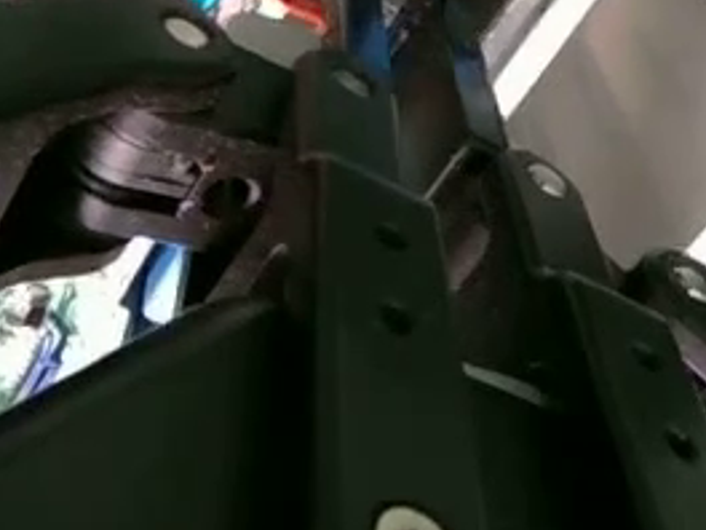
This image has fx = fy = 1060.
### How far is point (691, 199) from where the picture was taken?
About 21.6 cm.

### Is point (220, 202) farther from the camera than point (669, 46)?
no

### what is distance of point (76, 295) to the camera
Around 37.1 cm.

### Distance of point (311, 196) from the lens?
The camera is 9.6 cm from point (311, 196).

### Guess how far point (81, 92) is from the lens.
The depth is 9.3 cm.

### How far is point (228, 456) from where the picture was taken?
Depth: 7.6 cm.

